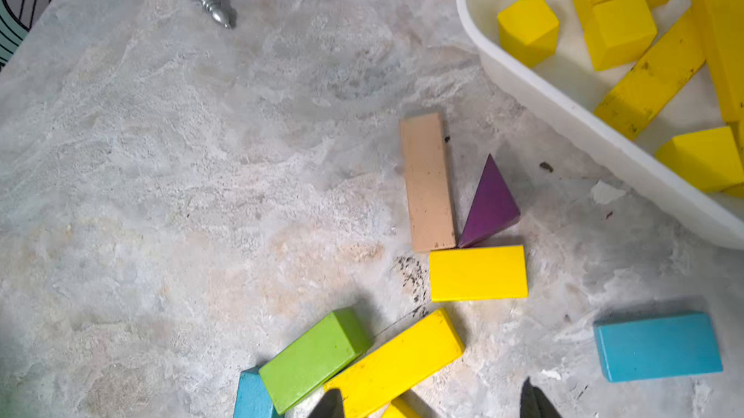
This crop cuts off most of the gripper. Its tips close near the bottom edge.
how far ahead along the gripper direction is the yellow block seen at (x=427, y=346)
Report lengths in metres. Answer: 0.104
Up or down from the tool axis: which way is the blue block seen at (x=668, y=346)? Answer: down
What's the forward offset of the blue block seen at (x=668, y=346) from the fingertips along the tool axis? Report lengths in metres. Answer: 0.088
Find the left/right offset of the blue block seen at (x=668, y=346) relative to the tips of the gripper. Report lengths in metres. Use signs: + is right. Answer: 0.135
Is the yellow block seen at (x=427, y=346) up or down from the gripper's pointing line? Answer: down
